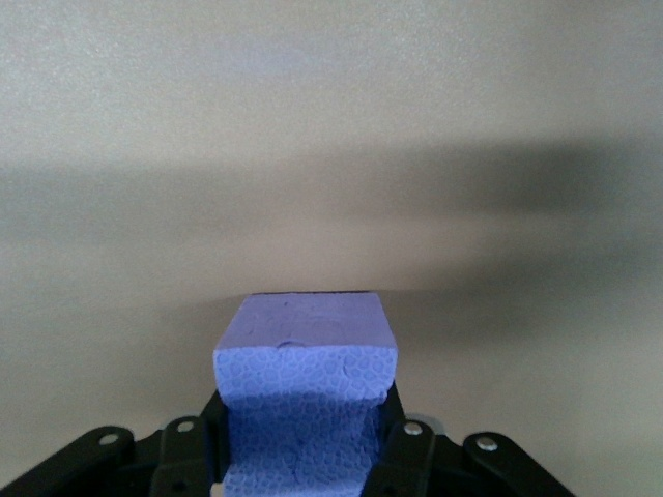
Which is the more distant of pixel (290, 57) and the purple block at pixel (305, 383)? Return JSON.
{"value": "pixel (290, 57)"}

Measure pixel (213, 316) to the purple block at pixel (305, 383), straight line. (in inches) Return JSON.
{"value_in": 2.7}

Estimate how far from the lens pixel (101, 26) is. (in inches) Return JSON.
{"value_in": 5.5}

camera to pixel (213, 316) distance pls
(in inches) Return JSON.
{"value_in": 7.0}

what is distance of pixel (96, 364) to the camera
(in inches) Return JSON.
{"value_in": 7.1}

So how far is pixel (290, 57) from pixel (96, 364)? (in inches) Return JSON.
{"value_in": 6.2}

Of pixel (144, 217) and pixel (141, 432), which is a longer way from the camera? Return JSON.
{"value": "pixel (141, 432)"}

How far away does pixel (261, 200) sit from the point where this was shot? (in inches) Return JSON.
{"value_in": 6.4}

